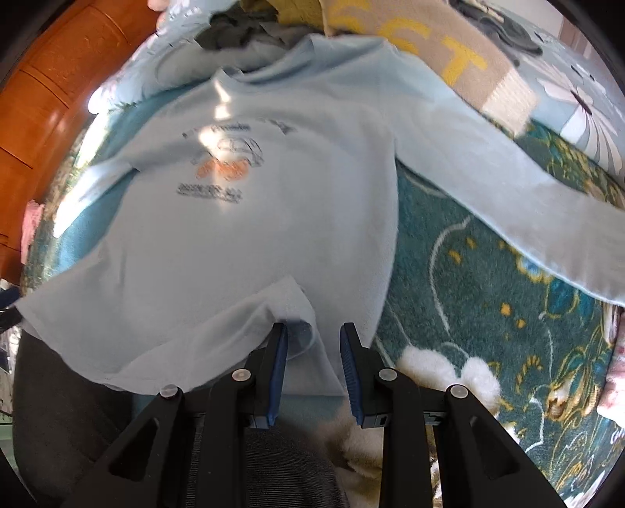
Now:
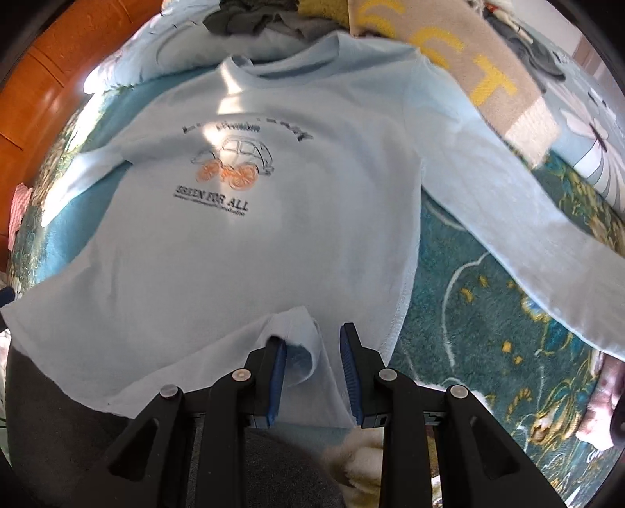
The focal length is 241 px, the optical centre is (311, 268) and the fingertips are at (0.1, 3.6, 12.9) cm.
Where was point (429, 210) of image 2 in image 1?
[409, 181]
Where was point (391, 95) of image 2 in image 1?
[367, 85]
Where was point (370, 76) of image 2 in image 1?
[346, 71]
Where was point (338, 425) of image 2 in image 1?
[331, 393]
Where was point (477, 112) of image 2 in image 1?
[451, 90]
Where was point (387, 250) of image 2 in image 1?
[368, 220]
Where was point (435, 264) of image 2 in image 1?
[418, 229]
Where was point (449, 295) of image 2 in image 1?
[435, 257]
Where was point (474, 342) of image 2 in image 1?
[468, 304]
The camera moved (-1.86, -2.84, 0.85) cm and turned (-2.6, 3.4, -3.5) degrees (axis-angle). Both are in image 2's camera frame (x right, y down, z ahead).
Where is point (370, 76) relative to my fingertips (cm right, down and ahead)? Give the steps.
In image 1: (346, 71)
Lens distortion: too large to triangulate
Estimated depth ≈ 17.1 cm
Right of the camera ≈ 5.7 cm
Down from the camera ≈ -18.4 cm
Offset = (right, down, depth) − fingertips = (5.7, -18.4, 17.1) − (0.1, 3.6, 12.9) = (5.6, -22.0, 4.2) cm
Between the fingers? no
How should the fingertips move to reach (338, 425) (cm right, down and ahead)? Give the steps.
In image 1: (331, 393)
Lens distortion: too large to triangulate
Estimated depth ≈ 13.5 cm
Right of the camera ≈ 1.8 cm
Down from the camera ≈ 10.4 cm
Offset = (right, down, depth) − fingertips = (1.8, 10.4, 13.5) − (0.1, 3.6, 12.9) = (1.7, 6.8, 0.6) cm
Between the fingers? no
